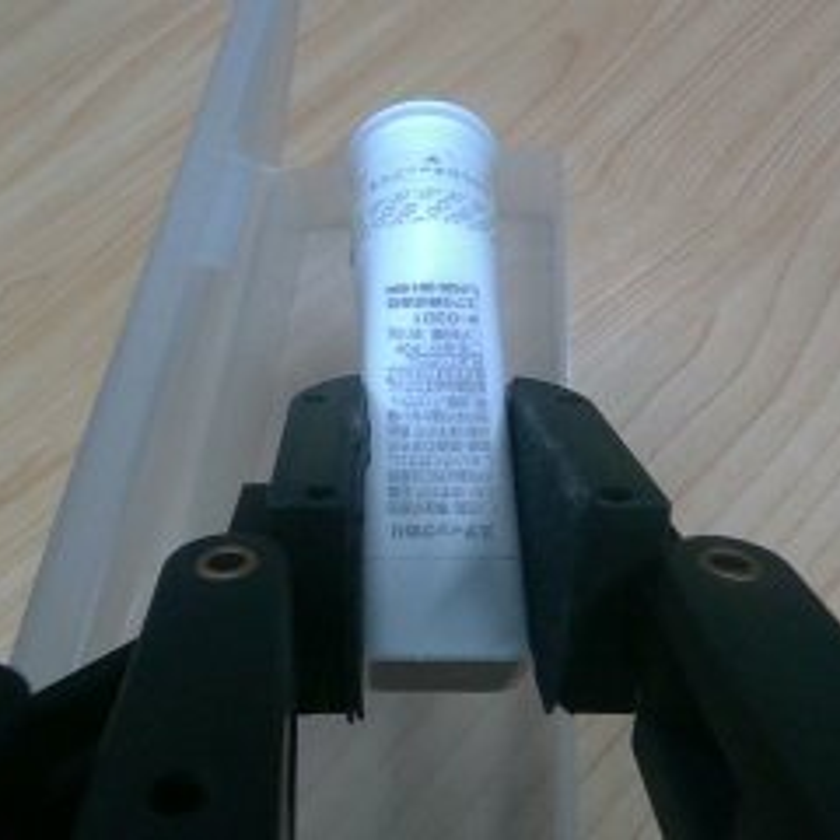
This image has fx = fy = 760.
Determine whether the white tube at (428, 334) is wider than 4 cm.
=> no
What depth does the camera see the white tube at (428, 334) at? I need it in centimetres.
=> approx. 10.4 cm
